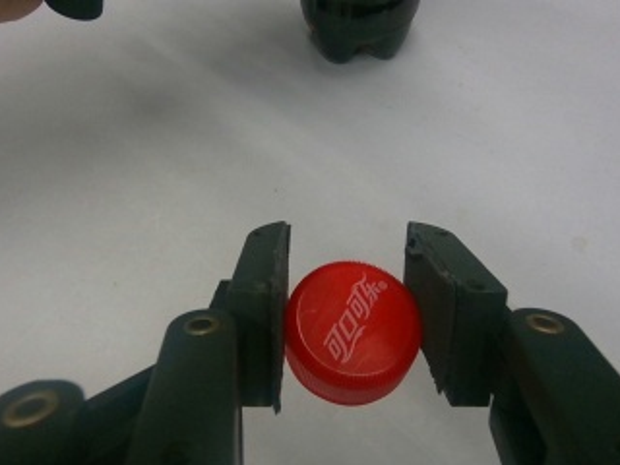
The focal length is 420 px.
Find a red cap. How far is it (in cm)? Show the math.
Location: (351, 330)
Opposite edges: (353, 262), (353, 403)
Size in the image = 403 - 262 = 141 px
Physical size: about 2.8 cm
Distance = focal length * physical size / size in the image = 420 * 2.8 / 141 = 8.3 cm
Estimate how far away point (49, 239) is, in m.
0.196
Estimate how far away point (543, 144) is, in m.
0.193
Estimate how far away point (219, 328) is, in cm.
6.9
